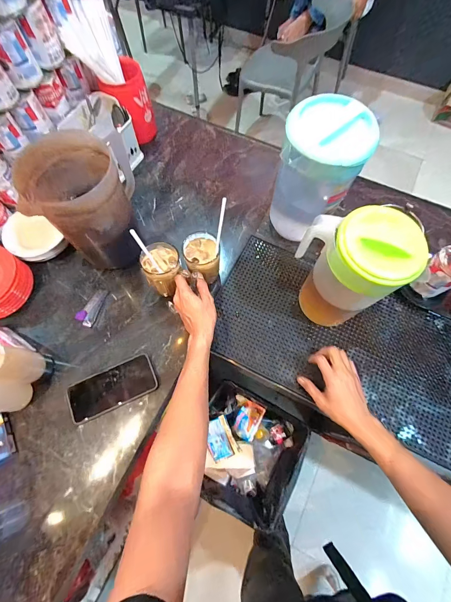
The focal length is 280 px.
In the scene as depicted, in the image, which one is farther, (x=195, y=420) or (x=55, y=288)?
(x=55, y=288)

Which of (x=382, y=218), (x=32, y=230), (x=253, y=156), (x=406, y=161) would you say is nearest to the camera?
(x=382, y=218)

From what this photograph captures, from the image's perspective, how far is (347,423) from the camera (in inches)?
18.49

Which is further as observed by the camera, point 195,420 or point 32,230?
point 32,230

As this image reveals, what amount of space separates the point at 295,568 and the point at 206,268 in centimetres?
137.0

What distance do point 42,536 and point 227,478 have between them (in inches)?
23.97

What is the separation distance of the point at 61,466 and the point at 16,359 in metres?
0.217

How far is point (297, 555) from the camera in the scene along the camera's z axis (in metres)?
1.195

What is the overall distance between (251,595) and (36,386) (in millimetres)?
695

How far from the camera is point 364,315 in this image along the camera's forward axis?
2.033 ft

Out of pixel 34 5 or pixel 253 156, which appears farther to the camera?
pixel 253 156

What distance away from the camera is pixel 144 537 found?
0.309 meters

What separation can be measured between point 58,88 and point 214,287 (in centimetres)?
57.6

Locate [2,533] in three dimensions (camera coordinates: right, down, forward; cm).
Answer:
(-39.1, 40.7, 48.8)

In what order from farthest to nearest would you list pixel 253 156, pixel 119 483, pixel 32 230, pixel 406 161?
pixel 406 161
pixel 253 156
pixel 32 230
pixel 119 483

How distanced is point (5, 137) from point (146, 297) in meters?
0.437

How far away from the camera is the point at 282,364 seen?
0.582 meters

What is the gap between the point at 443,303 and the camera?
62.4cm

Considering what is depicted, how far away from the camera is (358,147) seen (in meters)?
0.452

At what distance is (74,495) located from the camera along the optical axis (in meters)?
0.501

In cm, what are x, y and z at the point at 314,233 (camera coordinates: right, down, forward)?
(14.3, -10.9, 44.5)

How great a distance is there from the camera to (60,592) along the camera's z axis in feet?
1.502

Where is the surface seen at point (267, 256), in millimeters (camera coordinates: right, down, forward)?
(102, -107, 672)
